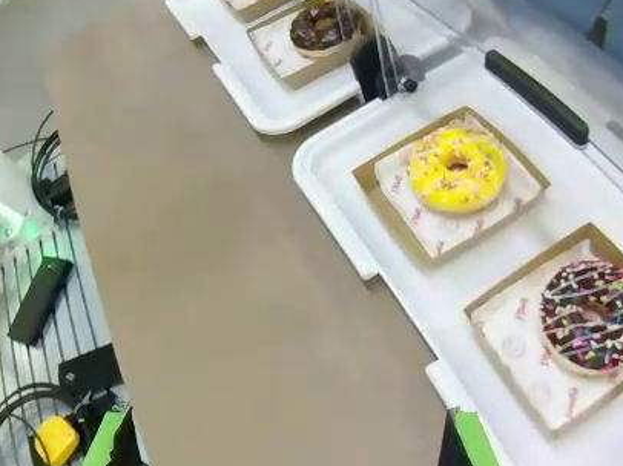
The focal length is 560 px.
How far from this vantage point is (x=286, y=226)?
569 mm

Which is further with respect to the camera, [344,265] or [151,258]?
[151,258]

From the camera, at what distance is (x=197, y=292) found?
558 millimetres

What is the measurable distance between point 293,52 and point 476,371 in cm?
46.6

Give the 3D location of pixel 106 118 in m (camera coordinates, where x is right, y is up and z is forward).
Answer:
(-0.297, 0.170, 0.766)

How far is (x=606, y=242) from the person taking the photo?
0.429m

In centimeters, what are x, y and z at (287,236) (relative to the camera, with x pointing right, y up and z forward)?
(-2.4, -0.4, 56.2)

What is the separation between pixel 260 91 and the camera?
26.79 inches

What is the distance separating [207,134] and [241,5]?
0.254 meters

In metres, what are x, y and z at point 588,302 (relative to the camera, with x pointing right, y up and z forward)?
(0.219, -0.052, 0.400)

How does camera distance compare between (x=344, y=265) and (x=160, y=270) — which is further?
(x=160, y=270)

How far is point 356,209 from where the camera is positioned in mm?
554

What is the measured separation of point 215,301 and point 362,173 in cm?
19.3

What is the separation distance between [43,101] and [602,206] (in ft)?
9.064

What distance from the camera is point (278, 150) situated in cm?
62.9

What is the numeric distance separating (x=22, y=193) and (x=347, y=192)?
0.623 metres

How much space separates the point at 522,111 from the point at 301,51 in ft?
0.945

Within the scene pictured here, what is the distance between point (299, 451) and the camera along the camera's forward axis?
0.440 meters

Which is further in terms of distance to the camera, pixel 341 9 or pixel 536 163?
pixel 341 9

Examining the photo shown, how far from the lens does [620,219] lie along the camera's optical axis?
467 mm

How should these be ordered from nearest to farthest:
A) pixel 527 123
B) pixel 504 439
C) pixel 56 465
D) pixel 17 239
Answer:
1. pixel 504 439
2. pixel 527 123
3. pixel 56 465
4. pixel 17 239

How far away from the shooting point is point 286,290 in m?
0.529

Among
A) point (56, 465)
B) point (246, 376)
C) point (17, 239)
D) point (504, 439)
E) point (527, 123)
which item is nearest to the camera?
point (504, 439)
